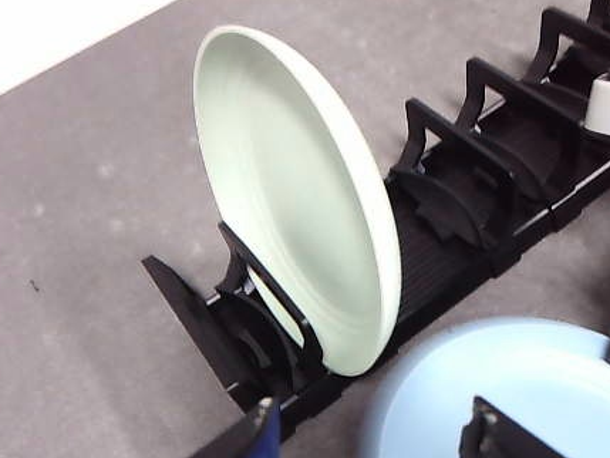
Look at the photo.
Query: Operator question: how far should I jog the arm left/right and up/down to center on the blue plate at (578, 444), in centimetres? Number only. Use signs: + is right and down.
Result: (+11.1, +13.1)
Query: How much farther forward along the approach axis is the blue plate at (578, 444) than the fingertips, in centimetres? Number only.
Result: 18.7
